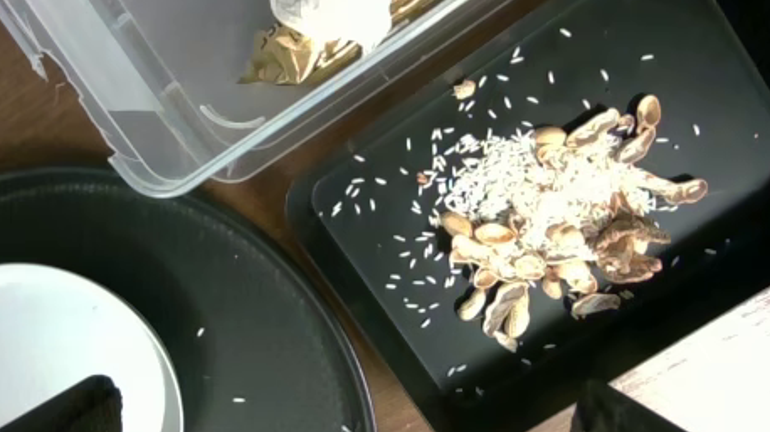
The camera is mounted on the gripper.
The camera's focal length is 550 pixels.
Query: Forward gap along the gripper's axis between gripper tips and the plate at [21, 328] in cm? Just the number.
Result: 20.7
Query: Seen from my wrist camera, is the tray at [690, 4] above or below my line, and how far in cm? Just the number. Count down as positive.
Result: -4.9
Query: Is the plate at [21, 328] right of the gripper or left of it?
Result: left
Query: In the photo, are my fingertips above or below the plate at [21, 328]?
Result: below
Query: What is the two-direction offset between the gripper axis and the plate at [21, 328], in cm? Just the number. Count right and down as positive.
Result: (-20.5, 14.1)
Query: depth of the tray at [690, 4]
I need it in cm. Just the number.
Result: 29.9
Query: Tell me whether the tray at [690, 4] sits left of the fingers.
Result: no
